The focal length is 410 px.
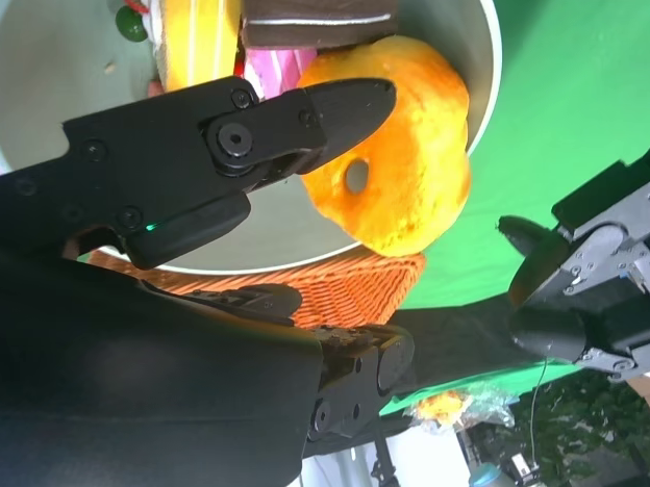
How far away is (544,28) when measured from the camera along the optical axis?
0.849ft

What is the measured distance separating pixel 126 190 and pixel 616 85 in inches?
15.26

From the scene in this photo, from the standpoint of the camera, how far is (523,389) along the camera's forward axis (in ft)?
3.551

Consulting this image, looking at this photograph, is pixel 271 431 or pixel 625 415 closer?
pixel 271 431

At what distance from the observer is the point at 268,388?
6.8 cm

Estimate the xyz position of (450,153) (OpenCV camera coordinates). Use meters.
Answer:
(0.051, -0.037, 0.165)

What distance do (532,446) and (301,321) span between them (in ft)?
2.980

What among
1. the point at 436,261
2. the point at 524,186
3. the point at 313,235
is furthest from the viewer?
the point at 436,261

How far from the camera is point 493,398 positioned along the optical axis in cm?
90.3

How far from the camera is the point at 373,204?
198mm

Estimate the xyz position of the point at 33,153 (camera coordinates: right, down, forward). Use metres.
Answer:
(-0.116, -0.036, 0.161)

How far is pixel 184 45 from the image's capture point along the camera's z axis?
17.8 cm

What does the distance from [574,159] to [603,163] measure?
4.6 cm

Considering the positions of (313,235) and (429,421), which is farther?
(429,421)

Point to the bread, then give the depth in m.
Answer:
(401, 173), 0.174 m

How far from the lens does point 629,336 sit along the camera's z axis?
0.208 m

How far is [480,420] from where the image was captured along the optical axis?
935 millimetres

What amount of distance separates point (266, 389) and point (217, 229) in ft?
0.104
